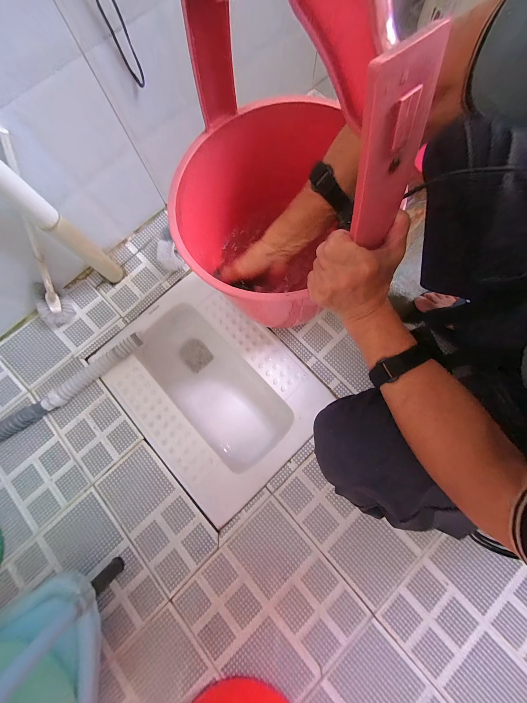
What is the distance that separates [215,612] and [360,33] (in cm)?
82.3

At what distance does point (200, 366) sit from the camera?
2.426 feet

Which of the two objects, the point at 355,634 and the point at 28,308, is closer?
the point at 355,634

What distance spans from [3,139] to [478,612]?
120.2 cm

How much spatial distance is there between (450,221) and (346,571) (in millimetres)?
695

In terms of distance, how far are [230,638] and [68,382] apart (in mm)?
657

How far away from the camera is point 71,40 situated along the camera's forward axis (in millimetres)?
357

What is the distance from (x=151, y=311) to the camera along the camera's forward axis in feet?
2.10

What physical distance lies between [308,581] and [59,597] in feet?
1.50

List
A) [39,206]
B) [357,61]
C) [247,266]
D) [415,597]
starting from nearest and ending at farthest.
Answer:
1. [357,61]
2. [247,266]
3. [39,206]
4. [415,597]

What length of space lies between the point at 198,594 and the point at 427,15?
5.560 ft

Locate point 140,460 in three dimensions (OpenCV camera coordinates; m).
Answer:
(-0.294, 0.260, 0.549)

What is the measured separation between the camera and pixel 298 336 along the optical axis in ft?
1.96

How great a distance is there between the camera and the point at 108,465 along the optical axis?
549 millimetres

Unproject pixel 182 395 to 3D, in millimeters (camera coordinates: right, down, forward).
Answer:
(-231, 125, 659)

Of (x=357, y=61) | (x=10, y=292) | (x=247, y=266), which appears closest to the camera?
(x=357, y=61)

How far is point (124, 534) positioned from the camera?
51.1 centimetres

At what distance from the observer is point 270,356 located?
23.58 inches

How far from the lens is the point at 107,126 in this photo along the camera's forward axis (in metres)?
0.47

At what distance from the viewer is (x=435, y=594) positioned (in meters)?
0.47

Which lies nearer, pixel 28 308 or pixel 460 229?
pixel 460 229

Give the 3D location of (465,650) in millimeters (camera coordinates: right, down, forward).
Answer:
(396, 584, 449)

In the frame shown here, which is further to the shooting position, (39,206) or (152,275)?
(152,275)
